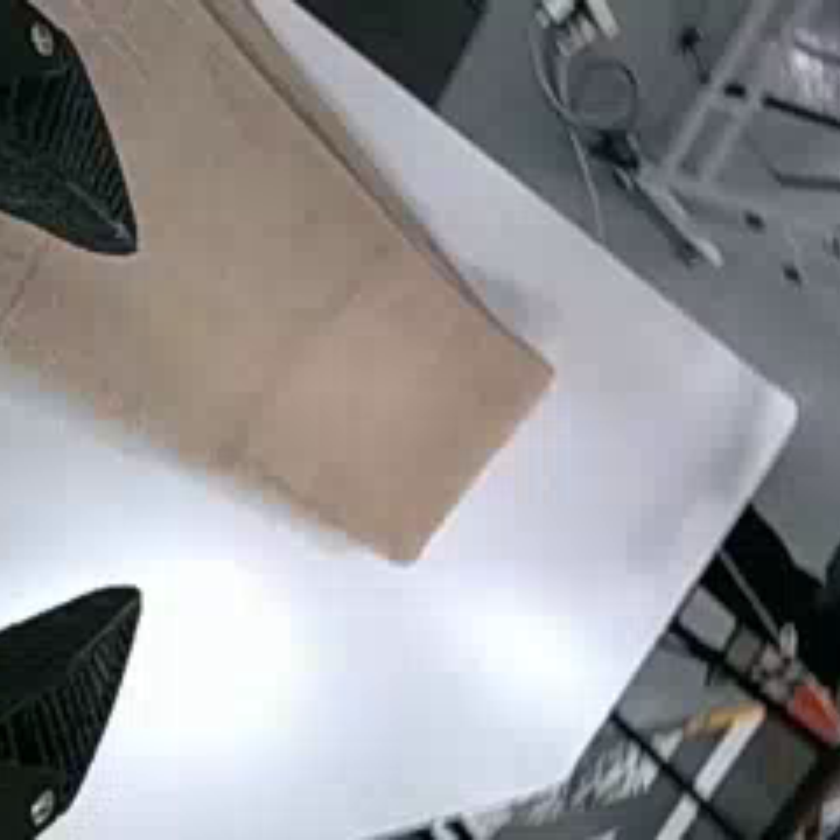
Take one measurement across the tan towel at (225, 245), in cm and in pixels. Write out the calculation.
Actual size ≈ 18.0 cm
Opposite edges: (97, 411), (328, 112)
Apparent size = sqrt((328 - 97)^2 + (411 - 112)^2) = 378 px
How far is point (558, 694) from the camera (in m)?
0.87
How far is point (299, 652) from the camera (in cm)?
55.6
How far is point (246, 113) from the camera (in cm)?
33.4
